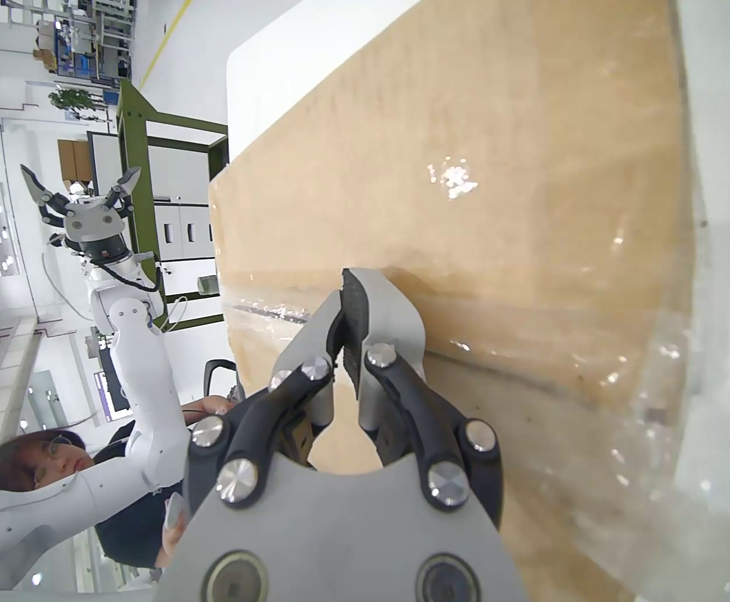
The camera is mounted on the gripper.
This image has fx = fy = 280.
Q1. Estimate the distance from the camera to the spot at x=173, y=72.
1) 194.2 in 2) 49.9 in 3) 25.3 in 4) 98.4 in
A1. 4

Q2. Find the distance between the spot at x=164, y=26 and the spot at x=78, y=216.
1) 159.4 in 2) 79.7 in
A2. 1

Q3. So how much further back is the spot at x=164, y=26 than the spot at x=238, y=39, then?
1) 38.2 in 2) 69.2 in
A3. 1

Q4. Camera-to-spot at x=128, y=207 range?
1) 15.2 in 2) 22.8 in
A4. 1

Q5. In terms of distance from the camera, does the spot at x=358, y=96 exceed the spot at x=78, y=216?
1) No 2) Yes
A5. 1

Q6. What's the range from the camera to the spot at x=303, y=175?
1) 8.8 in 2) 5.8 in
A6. 2

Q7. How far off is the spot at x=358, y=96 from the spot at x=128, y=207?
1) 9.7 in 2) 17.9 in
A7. 2

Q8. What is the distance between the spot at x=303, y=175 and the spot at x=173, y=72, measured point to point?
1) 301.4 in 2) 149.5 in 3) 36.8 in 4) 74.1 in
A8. 2

